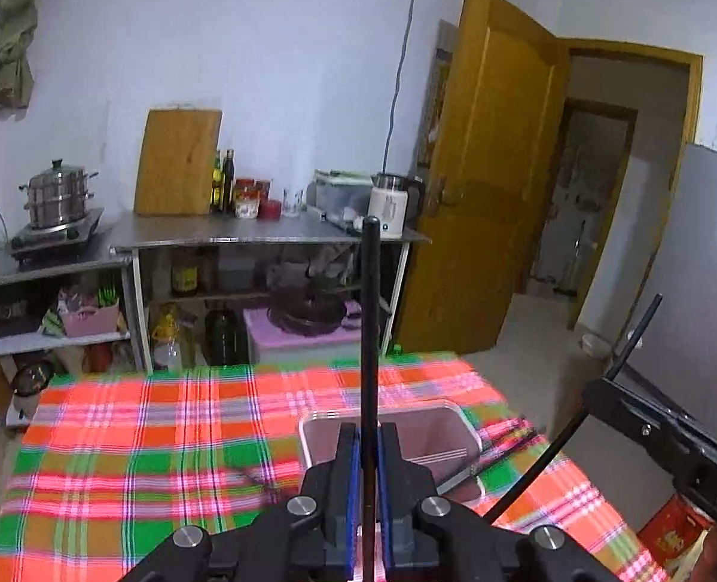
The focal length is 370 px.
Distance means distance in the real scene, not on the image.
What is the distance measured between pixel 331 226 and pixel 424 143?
73.8 cm

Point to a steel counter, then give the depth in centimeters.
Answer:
[255, 232], 123.7 centimeters

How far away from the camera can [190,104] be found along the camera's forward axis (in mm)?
1259

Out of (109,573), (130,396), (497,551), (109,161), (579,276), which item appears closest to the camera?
(497,551)

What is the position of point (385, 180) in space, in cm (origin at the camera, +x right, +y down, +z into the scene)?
(9.8, -41.9, 133.8)

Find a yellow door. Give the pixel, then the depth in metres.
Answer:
(488,172), 1.613 metres

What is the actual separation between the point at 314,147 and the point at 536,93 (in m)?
1.156

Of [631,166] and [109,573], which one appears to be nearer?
[109,573]

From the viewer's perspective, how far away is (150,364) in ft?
3.847

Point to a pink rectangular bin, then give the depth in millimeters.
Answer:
(449, 429), 321 millimeters

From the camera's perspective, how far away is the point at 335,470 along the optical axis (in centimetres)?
8.7

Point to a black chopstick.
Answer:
(369, 327)

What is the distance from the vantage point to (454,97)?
1371 millimetres

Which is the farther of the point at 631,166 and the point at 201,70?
the point at 631,166

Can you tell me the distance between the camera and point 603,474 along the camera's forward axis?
3.040 ft

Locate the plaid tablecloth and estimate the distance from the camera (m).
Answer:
(148, 458), 0.352 m

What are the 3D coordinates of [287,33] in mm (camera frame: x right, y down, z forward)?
(-313, -1138, 1292)

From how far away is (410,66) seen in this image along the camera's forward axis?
5.190 ft

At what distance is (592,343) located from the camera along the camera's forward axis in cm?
241.5

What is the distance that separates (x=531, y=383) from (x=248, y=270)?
165.7cm

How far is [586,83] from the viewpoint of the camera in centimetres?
237.6

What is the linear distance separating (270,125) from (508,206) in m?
1.221
